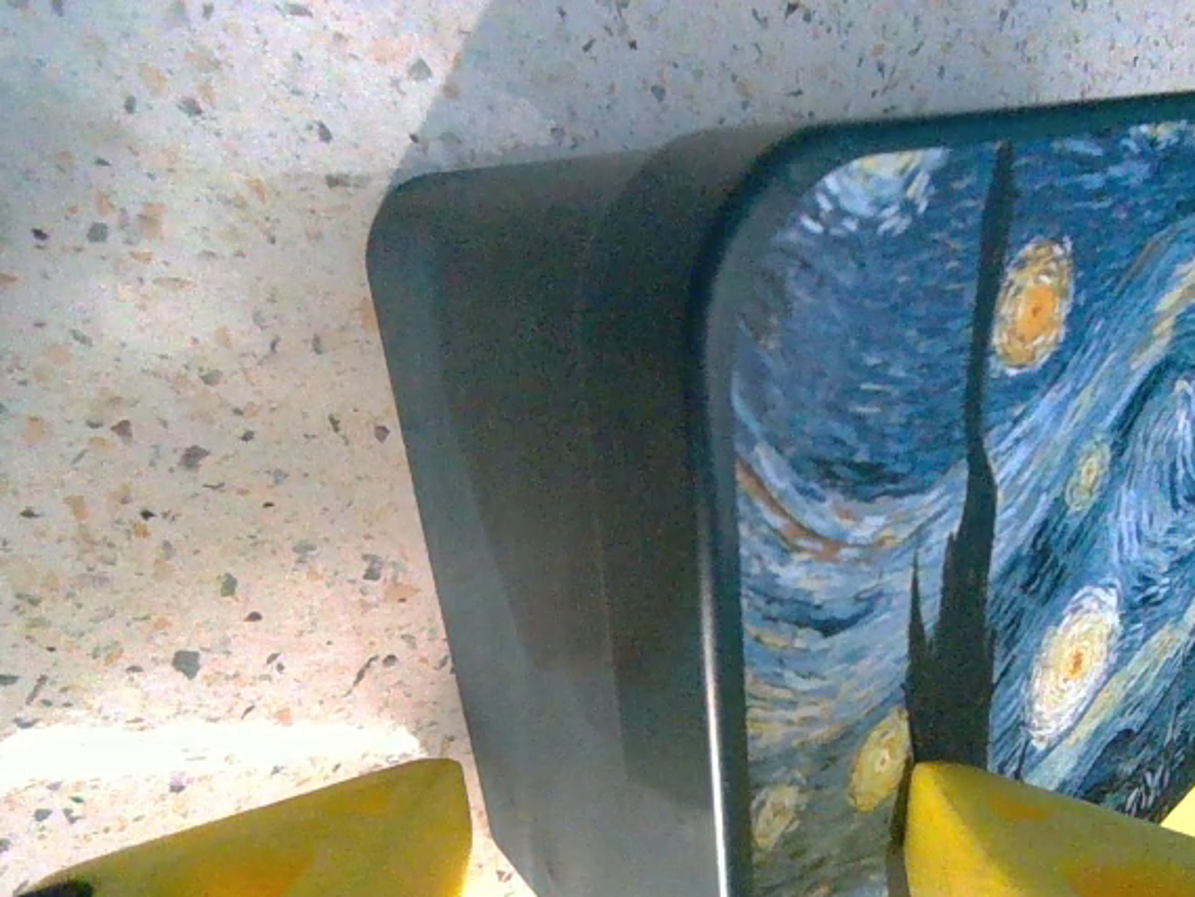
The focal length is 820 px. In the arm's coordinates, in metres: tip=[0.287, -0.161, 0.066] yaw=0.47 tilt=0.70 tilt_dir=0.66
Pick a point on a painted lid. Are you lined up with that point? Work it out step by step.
Painted lid: pixel (1009, 421)
Going straight down, the gripper lands at: (683, 803)
Gap right in the picture: about 0.024 m
Gap up in the picture: about 0.044 m
Picture right, in the arm's axes = (cos(yaw), sin(yaw)) = (cos(0.47), sin(0.47)) = (0.892, 0.453)
Picture up, in the arm's axes = (-sin(yaw), cos(yaw)) = (-0.453, 0.892)
Move = gap right * picture right + gap up * picture up = 0.024 * (0.892, 0.453) + 0.044 * (-0.453, 0.892) = (0.001, 0.050) m
New position = tip + move = (0.287, -0.161) + (0.001, 0.050) = (0.288, -0.111) m
Distance to move = sqrt(0.001^2 + 0.050^2) = 0.050 m
Lined up (within 0.02 m)? 0.050 >= 0.02, so no
